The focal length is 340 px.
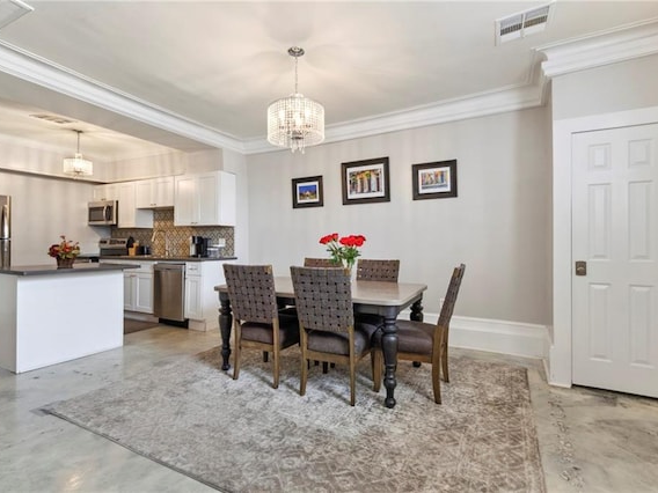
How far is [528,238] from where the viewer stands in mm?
3378

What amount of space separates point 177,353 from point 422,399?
2515 mm

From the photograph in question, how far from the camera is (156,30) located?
2.42 meters

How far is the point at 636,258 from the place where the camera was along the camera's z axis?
243cm

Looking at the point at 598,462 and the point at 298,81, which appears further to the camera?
the point at 298,81

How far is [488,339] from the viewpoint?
3.56m

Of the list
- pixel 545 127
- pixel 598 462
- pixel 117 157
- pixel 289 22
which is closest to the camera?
pixel 598 462

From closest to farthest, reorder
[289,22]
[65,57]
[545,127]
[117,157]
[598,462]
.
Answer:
[598,462] → [289,22] → [65,57] → [545,127] → [117,157]

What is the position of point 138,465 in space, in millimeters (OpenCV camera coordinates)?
(-970, 1119, 1771)

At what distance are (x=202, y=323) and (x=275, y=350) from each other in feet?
7.47

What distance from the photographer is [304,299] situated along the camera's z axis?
2.45 m

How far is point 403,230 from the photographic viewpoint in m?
4.02

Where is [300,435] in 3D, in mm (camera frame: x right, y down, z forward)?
(-164, 1106, 2013)

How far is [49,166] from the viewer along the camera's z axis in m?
5.22

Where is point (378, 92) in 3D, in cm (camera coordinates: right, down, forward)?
(49, -154, 342)

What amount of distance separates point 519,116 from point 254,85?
2616 mm

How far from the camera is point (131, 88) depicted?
330 cm

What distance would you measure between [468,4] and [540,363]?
299cm

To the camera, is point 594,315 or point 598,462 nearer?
point 598,462

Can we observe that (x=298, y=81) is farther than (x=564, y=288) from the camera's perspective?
Yes

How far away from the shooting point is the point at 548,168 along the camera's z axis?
3222 mm

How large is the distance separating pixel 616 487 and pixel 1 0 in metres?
4.25

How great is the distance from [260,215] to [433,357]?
345 cm
